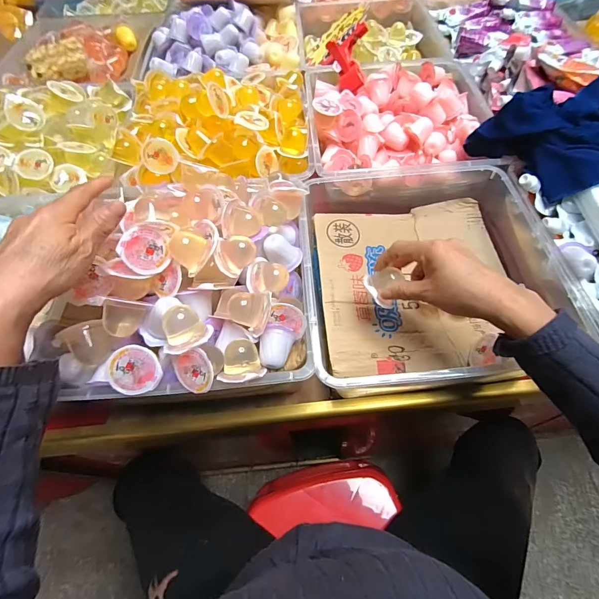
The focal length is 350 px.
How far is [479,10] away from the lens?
0.749 m

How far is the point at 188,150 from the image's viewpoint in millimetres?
521

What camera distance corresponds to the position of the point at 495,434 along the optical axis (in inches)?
25.36

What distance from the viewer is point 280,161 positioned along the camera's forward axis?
554 mm

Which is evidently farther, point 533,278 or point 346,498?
point 346,498

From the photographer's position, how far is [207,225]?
40.7 centimetres

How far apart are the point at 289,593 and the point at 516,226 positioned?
518 millimetres

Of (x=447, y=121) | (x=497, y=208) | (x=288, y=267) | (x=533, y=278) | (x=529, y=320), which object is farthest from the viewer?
(x=447, y=121)

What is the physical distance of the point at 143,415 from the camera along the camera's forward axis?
0.490 meters

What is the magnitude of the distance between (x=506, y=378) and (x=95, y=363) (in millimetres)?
489

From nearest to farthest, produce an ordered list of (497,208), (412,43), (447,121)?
(497,208), (447,121), (412,43)

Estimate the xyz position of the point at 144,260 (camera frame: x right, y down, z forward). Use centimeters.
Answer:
(-15.3, -4.0, 36.1)

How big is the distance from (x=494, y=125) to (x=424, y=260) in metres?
0.298

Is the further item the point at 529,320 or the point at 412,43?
the point at 412,43

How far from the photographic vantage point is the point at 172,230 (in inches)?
14.86

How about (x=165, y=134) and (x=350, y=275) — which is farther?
(x=165, y=134)

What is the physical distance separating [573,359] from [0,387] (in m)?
0.434

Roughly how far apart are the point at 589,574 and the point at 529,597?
0.576ft

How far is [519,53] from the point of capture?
1.725 ft

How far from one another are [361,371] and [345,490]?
0.328 m

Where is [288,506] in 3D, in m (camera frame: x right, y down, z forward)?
(-0.016, 0.349, 0.612)

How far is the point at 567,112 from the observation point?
1.440 ft

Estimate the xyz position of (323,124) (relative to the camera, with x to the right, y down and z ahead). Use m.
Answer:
(0.042, -0.293, 0.568)
